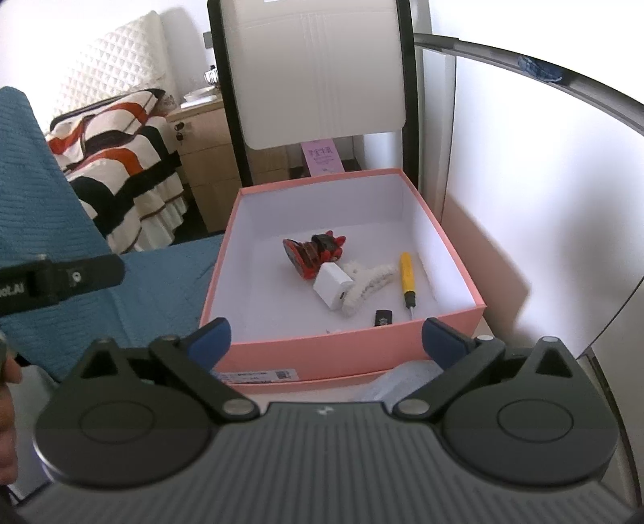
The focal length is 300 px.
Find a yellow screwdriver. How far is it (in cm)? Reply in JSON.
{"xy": [406, 275], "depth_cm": 46.5}
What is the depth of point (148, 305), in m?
0.491
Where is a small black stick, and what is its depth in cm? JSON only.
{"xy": [383, 317], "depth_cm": 41.8}
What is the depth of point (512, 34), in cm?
21.7
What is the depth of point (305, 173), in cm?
137.7
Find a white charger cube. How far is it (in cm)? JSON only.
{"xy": [332, 285], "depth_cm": 43.2}
